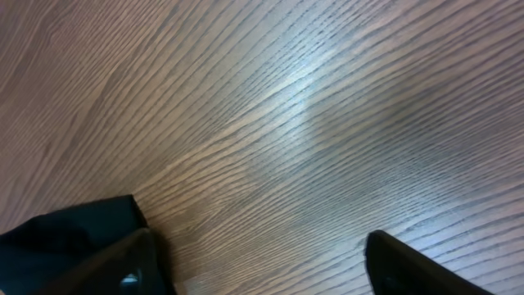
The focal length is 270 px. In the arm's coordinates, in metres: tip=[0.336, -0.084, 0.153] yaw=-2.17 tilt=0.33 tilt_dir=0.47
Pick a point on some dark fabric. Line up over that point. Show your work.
Dark fabric: at (50, 244)
Spot straight below the gripper: (310, 139)
Gap right in the image ≈ -0.328 m
Gap up in the image ≈ -0.160 m
Image right, in the arm's axes = (cos(yaw), sin(yaw)) = (cos(-2.17), sin(-2.17)) = (-0.564, -0.826)
Image up, in the arm's axes = (-sin(yaw), cos(yaw)) = (0.826, -0.564)
Move = gap right · image right + gap up · image up = -0.328 · (-0.564, -0.826) + (-0.160) · (0.826, -0.564) = (0.053, 0.361) m
New position = tip + move = (0.336, -0.084) + (0.053, 0.361) = (0.389, 0.277) m
Length of the move = √(0.053² + 0.361²) = 0.365 m
Lined up already (within 0.02 m)? 0.365 ≥ 0.02, so no
